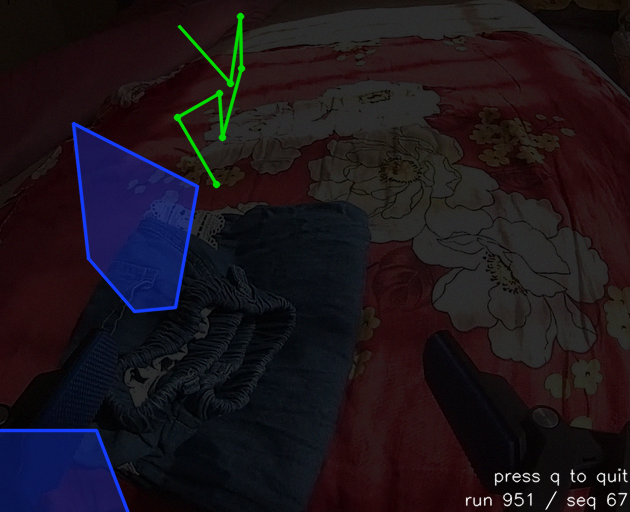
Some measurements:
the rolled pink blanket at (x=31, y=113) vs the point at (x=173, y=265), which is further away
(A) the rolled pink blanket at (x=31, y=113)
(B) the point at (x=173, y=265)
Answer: A
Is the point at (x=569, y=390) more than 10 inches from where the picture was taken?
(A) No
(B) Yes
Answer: A
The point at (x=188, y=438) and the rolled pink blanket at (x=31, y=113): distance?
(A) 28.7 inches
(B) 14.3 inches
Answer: A
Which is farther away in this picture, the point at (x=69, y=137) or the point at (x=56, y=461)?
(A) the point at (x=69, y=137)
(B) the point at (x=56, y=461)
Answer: A
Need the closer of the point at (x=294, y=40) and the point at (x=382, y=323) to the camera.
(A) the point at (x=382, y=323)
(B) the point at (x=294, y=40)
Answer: A
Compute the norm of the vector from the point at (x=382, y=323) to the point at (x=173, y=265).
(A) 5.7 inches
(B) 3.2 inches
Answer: A
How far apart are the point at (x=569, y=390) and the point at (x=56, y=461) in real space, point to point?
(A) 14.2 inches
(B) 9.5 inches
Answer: B
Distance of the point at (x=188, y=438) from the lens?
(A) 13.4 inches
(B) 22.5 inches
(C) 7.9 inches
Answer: C
